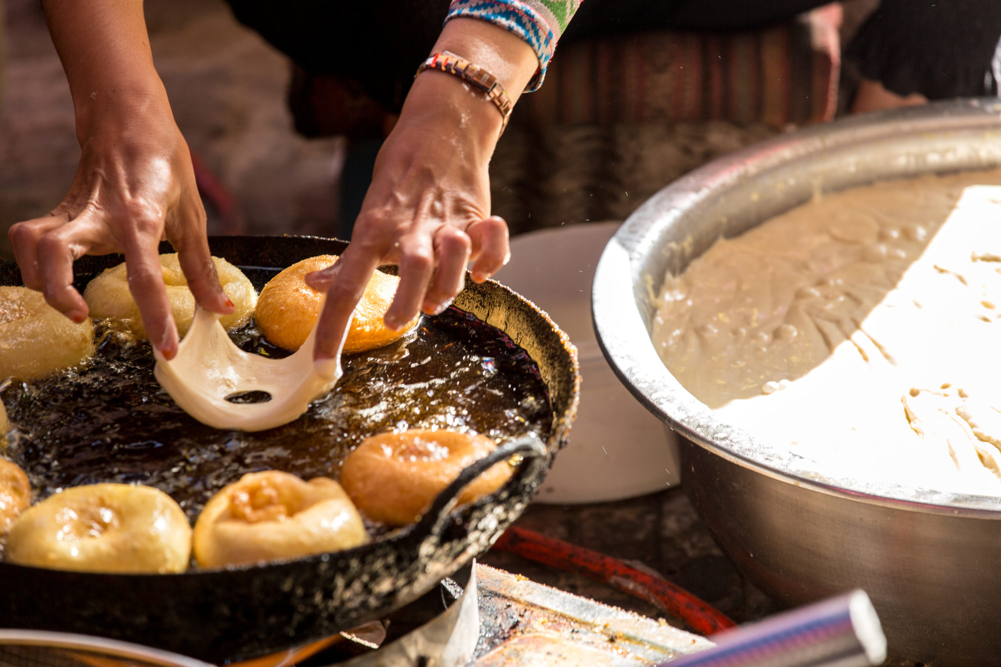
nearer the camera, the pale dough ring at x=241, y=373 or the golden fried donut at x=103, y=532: golden fried donut
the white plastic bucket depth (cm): 110.1
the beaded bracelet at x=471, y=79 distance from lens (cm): 74.3
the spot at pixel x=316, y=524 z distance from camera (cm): 59.5
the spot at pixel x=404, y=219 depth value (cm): 70.6
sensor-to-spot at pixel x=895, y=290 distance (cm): 103.1
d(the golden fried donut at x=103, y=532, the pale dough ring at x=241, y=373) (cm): 15.5
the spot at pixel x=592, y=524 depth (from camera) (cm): 113.7
